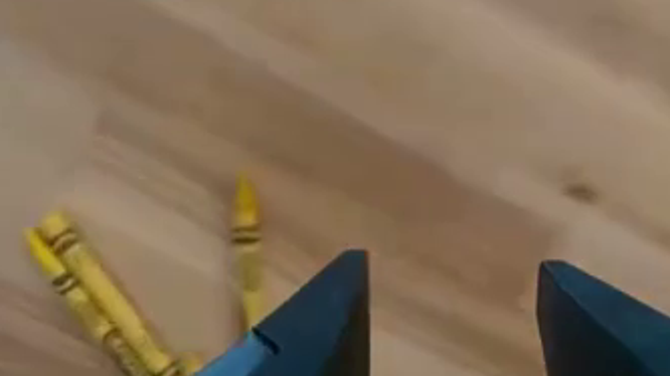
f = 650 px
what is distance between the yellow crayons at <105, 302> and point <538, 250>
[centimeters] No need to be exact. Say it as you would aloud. Sixteen centimetres
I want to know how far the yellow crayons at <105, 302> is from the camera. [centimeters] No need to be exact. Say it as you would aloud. Twenty-five centimetres
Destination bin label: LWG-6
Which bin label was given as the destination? LWG-6
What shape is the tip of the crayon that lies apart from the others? A pointed cone
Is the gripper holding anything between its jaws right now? No, nothing is between them
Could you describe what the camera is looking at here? The camera looks at a light brown wooden surface with a visible grain and a small dark knot toward the right. Some yellow crayons with dark bands lie at the lower left, with one set apart from the others. Two dark blue gripper jaws reach in from the bottom edge, with bare wood between them.
